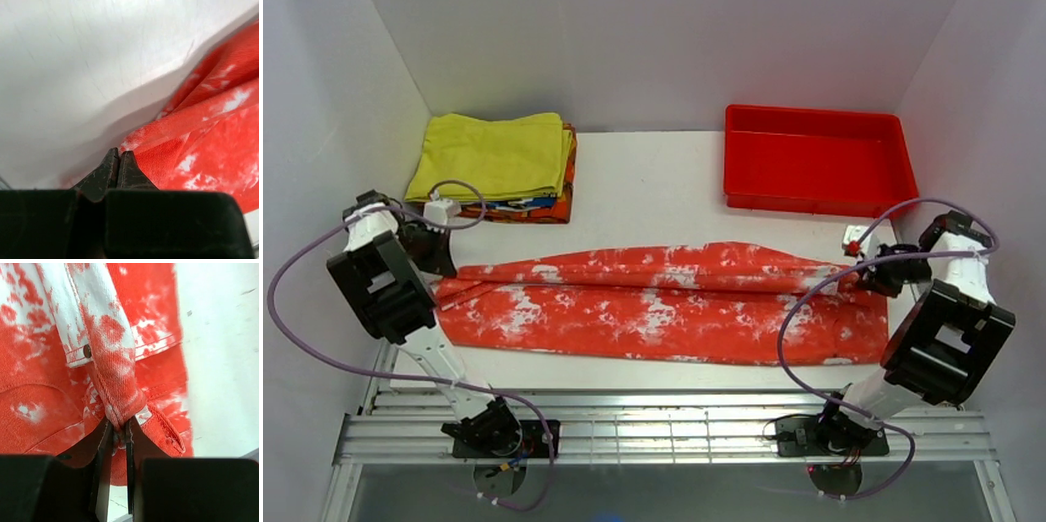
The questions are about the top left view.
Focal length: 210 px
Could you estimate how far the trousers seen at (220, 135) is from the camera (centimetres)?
Close to 18 centimetres.
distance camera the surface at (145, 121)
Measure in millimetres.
172 millimetres.
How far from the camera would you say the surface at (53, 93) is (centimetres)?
The depth is 15 centimetres.
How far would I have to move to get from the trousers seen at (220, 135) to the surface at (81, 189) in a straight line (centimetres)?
approx 14 centimetres
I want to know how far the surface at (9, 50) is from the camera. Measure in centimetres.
It's 13 centimetres away.
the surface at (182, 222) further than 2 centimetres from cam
yep
